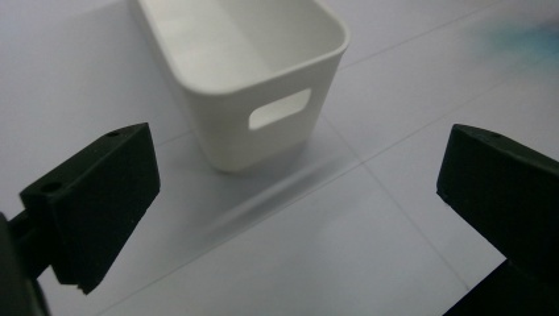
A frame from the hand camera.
the surface at (294, 212) depth from viewpoint: 8.0 inches
measured distance the white bin at (264, 92) to the surface at (294, 212): 3.7 inches
depth at the white bin at (264, 92): 5.6 inches
the surface at (161, 150) camera distance: 8.7 inches
the surface at (317, 25) vs the surface at (178, 24) nearer camera: the surface at (317, 25)
